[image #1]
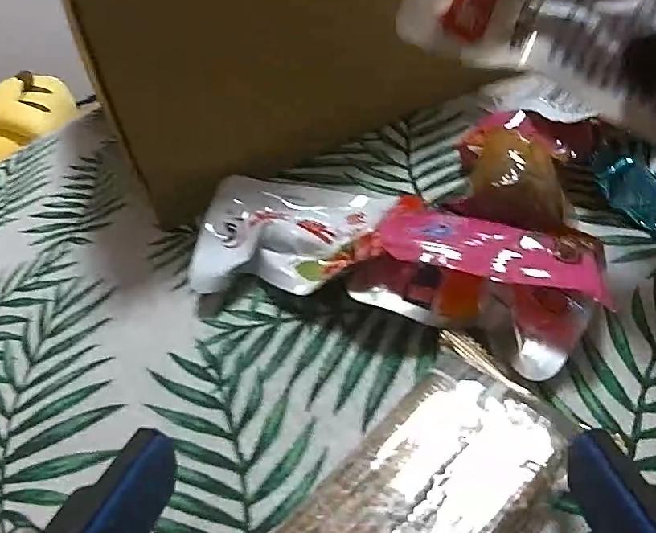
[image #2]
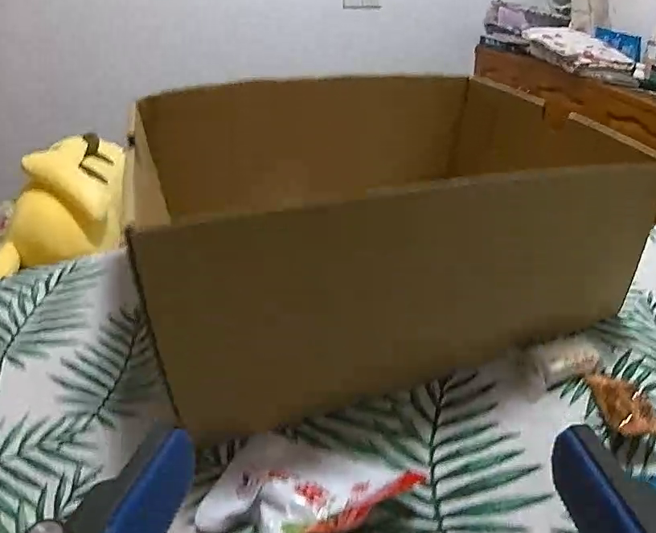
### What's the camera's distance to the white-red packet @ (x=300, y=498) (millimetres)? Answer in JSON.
{"result_mm": 185}

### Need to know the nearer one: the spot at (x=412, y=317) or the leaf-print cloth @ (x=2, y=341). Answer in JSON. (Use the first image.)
{"result": "spot at (x=412, y=317)"}

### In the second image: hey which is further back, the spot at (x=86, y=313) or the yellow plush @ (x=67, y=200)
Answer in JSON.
{"result": "yellow plush @ (x=67, y=200)"}

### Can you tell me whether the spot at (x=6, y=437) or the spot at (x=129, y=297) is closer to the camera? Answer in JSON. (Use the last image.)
{"result": "spot at (x=6, y=437)"}

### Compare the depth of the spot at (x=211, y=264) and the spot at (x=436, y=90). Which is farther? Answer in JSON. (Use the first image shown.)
{"result": "spot at (x=436, y=90)"}

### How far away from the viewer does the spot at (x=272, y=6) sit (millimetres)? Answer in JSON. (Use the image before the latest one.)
{"result_mm": 188}

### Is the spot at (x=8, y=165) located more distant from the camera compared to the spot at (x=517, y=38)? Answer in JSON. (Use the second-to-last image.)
{"result": true}

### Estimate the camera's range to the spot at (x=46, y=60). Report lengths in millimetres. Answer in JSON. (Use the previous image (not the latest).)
{"result_mm": 1594}

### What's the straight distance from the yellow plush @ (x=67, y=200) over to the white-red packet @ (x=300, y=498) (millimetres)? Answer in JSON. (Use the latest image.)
{"result_mm": 772}

